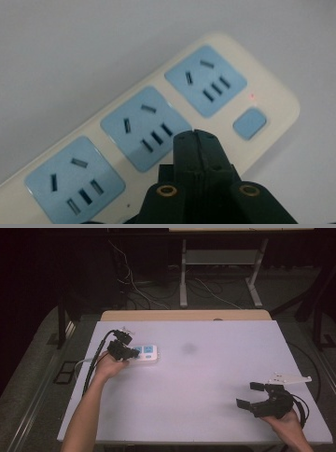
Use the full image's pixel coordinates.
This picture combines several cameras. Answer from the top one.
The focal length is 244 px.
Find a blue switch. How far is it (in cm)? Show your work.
Location: (249, 123)
Endpoints: (241, 114), (258, 131)
Size in the image = √((258 − 241)² + (131 − 114)²) = 24 px
Physical size ≈ 1.2 cm
Distance from the camera = focal length × physical size / size in the image = 244 × 1.2 / 24 = 12.2 cm
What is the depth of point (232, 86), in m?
0.13
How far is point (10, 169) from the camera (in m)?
0.14
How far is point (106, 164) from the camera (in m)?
0.11
